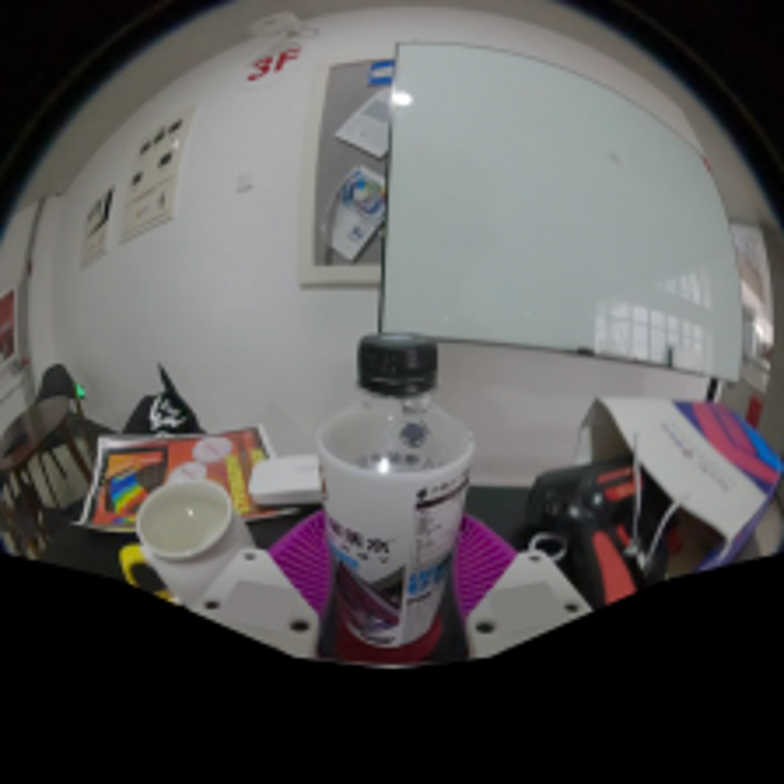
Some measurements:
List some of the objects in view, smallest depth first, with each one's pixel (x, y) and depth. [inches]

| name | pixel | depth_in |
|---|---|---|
| white cup | [190, 530] | 6.9 |
| black and red power tool | [589, 509] | 8.6 |
| white box | [292, 477] | 11.6 |
| black bag | [155, 414] | 19.2 |
| framed wall poster | [344, 169] | 32.8 |

